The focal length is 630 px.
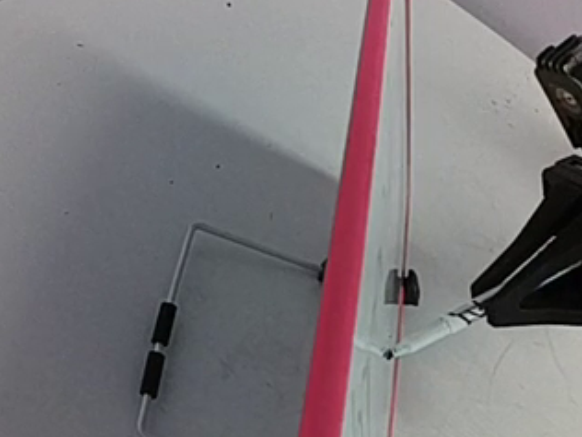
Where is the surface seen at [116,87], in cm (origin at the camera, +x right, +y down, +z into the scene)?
(-14.1, -10.7, 49.1)

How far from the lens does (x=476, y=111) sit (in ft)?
2.098

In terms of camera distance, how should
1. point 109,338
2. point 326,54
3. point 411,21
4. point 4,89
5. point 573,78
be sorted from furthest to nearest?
point 411,21
point 326,54
point 4,89
point 109,338
point 573,78

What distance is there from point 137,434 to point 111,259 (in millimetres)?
118

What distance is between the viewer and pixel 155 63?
0.523 m

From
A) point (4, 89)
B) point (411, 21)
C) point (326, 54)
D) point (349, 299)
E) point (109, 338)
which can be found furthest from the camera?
point (411, 21)

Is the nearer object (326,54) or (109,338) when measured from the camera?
(109,338)

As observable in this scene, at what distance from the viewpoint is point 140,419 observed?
340 mm

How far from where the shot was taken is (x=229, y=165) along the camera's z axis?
1.569 ft

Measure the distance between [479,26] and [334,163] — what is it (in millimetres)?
381

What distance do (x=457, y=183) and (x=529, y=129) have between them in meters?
0.162

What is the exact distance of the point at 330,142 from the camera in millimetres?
531

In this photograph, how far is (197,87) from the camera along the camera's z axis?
52.0 centimetres

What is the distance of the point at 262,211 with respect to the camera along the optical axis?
46.3cm

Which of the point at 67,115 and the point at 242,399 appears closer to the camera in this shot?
the point at 242,399

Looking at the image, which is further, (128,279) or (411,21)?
(411,21)

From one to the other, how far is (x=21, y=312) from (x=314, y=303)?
19.4 centimetres

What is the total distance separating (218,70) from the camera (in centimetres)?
54.2

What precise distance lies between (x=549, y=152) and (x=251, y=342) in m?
0.422

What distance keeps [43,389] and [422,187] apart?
35.1cm

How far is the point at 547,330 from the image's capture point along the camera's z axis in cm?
48.4

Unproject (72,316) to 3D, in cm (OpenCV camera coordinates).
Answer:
(-13.3, 5.8, 36.4)

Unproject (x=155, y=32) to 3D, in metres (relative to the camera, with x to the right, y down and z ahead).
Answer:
(-0.123, -0.170, 0.547)
